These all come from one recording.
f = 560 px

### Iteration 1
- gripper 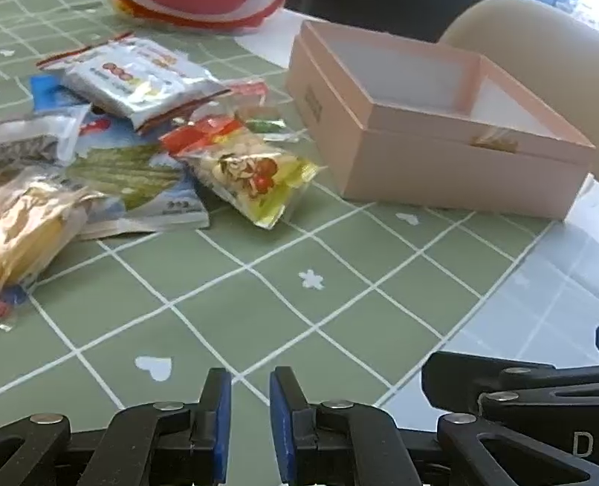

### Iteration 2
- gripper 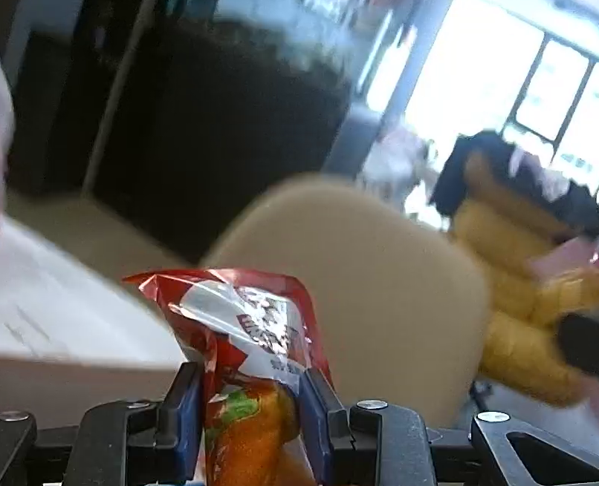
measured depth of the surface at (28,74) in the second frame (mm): 2080
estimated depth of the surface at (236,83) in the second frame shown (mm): 2052
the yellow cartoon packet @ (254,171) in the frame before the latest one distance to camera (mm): 304
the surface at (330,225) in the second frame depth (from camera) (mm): 750
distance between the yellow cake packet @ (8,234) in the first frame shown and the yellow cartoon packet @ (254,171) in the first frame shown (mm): 135
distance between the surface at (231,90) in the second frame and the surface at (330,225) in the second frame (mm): 1458
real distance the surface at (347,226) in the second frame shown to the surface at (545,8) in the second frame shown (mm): 4056
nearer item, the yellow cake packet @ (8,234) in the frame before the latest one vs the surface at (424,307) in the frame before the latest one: yellow cake packet @ (8,234) in the frame before the latest one
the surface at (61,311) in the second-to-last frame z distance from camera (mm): 232
